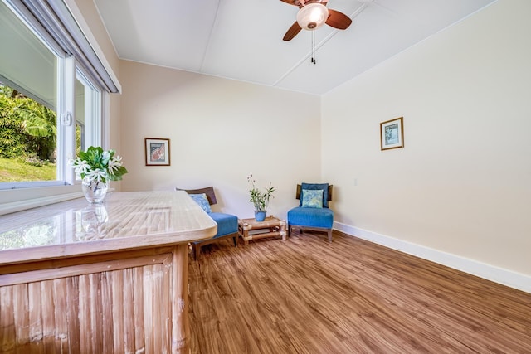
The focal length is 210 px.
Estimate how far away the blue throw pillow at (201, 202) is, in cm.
294.1
